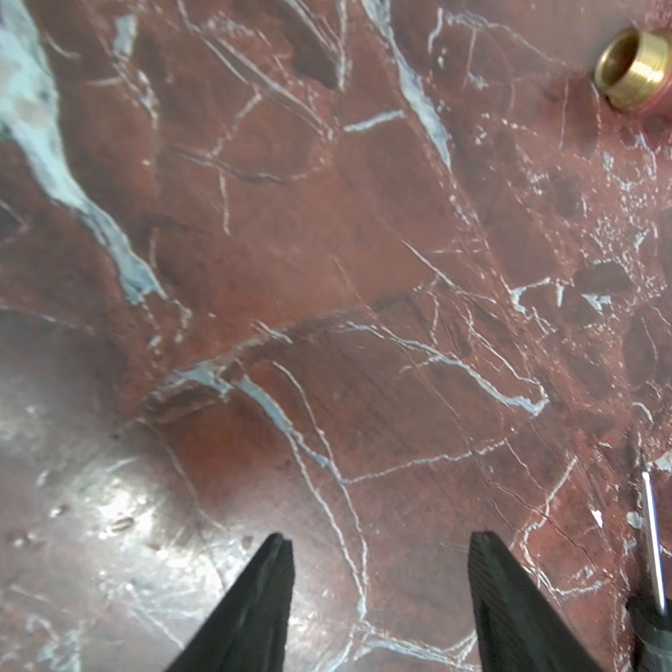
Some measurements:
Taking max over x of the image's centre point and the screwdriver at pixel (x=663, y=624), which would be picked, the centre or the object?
The object.

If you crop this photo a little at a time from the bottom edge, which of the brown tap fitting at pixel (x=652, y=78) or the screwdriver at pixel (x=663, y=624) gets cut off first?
The screwdriver.

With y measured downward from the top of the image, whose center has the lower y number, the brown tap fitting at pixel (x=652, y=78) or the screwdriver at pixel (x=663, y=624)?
The brown tap fitting.

